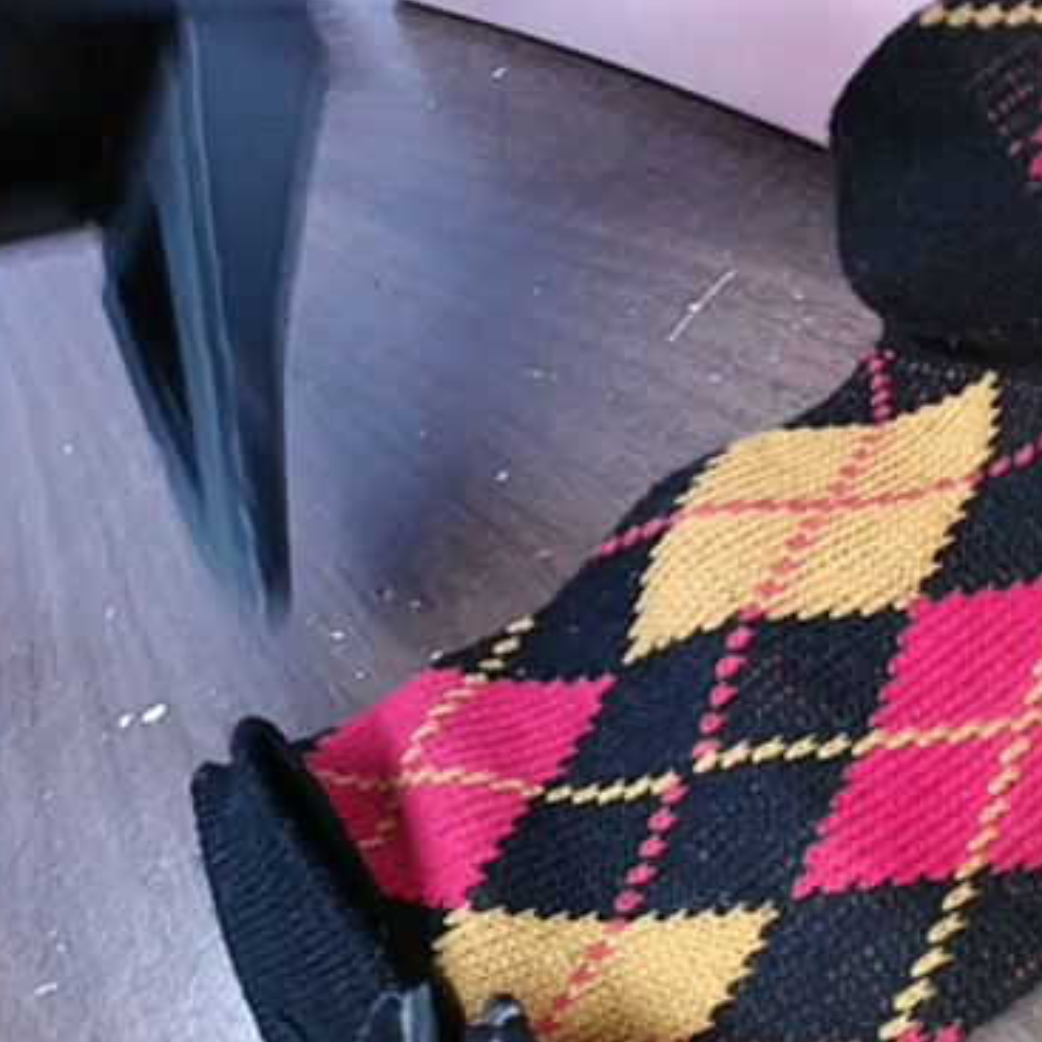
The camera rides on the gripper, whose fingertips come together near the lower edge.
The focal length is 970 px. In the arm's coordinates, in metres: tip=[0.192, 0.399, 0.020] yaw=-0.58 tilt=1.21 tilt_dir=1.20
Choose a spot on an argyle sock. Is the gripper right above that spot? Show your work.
Argyle sock: pixel (909, 679)
Going straight down, the gripper lands at: (449, 1032)
Error right in the picture ~ 0.054 m
Error up in the picture ~ 0.028 m
Picture right, in the arm's axes = (cos(yaw), sin(yaw)) = (cos(-0.58), sin(-0.58)) = (0.836, -0.548)
Picture up, in the arm's axes = (-sin(yaw), cos(yaw)) = (0.548, 0.836)
Move = error right * picture right + error up * picture up = 0.054 * (0.836, -0.548) + 0.028 * (0.548, 0.836) = (0.060, -0.006) m
New position = tip + move = (0.192, 0.399) + (0.060, -0.006) = (0.252, 0.393) m
Length of the move = sqrt(0.060**2 + (-0.006)**2) = 0.060 m
Lined up (within 0.02 m)? 0.060 >= 0.02, so no
